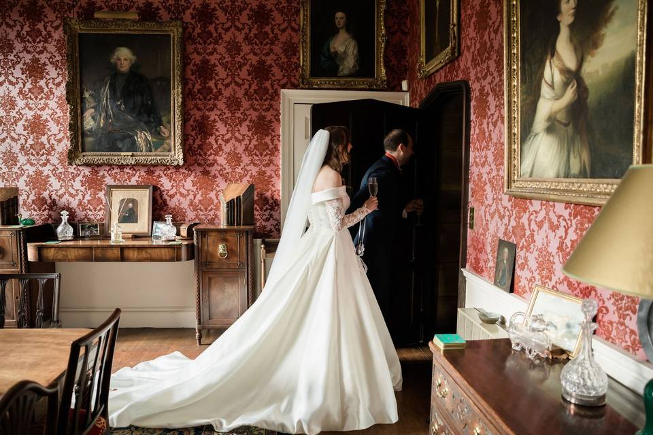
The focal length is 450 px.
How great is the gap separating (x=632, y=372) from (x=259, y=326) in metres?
2.30

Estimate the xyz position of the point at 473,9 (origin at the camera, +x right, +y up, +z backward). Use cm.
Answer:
(109, 154, -336)

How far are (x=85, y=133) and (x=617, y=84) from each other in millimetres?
5063

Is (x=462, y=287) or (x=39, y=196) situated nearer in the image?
(x=462, y=287)

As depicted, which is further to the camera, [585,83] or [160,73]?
[160,73]

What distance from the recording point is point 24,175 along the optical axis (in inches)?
202

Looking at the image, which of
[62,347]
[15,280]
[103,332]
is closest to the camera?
[103,332]

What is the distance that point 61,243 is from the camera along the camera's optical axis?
4617 millimetres

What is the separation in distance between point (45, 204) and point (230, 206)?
2.18 m

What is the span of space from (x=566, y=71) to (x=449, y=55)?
5.63 feet

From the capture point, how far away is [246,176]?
5234 mm

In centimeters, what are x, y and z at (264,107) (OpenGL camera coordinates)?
(-70, 125, -519)

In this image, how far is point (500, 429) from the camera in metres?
1.47

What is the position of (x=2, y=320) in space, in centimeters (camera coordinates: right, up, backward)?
(-204, -65, -286)

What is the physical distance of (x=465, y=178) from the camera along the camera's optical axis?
3568mm

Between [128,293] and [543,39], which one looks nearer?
[543,39]

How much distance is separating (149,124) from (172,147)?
0.35 m

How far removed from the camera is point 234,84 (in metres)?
5.17

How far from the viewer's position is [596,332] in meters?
2.01

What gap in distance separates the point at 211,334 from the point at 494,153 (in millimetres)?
3584

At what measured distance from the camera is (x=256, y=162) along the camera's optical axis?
17.1ft

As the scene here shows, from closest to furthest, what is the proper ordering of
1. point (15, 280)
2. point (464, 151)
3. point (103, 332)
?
point (103, 332)
point (464, 151)
point (15, 280)

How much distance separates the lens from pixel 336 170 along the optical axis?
3541 mm
